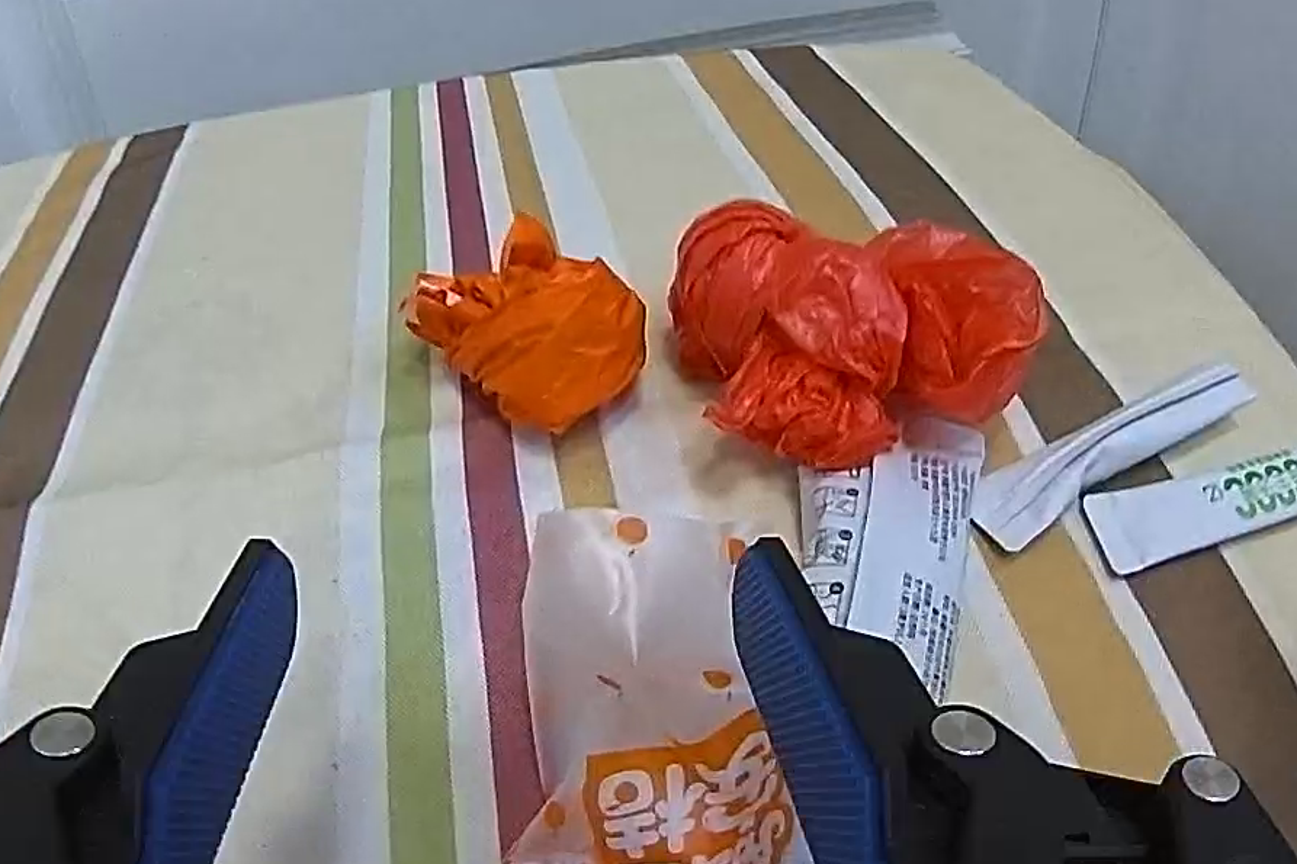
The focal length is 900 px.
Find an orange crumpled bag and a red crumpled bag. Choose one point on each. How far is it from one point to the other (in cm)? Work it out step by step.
Orange crumpled bag: at (539, 340), depth: about 19.9 cm
Red crumpled bag: at (851, 325), depth: about 18.0 cm
Difference across the image: about 6.5 cm
Depth difference = 19.9 - 18.0 = 1.9 cm
Distance = sqrt(difference across the image^2 + depth difference^2) = sqrt(6.5^2 + 1.9^2) = 6.8 cm
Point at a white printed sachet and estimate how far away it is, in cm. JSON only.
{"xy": [1233, 507], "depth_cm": 15.9}
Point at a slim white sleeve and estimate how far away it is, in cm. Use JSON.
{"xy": [1113, 459], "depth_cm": 17.7}
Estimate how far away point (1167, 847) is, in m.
0.06
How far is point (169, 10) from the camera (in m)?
0.45
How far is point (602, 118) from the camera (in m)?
0.34
